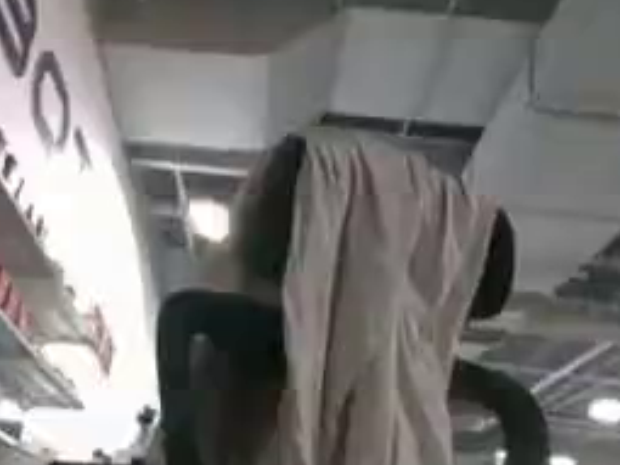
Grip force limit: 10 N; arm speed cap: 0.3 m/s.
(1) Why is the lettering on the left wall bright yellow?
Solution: The lettering on the left wall is dark, not bright yellow.
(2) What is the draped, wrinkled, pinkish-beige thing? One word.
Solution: Cloth
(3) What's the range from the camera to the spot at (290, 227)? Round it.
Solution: approximately 77cm
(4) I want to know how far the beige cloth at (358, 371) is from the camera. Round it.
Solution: approximately 71cm
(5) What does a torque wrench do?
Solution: A torque wrench tightens a bolt or nut to a chosen torque.
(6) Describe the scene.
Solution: The view looks upward inside a large indoor space with ceiling lights and large pale overhead shapes. In the middle, a wrinkled length of fabric hangs over a dark object with curved parts on both sides. Along the left are shelves with items and a bright wall with large dark lettering.
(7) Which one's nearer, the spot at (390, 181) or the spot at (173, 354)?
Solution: the spot at (173, 354)
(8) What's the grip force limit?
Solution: The grip force limit is 10 N.
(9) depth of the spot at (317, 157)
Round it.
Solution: approximately 77cm
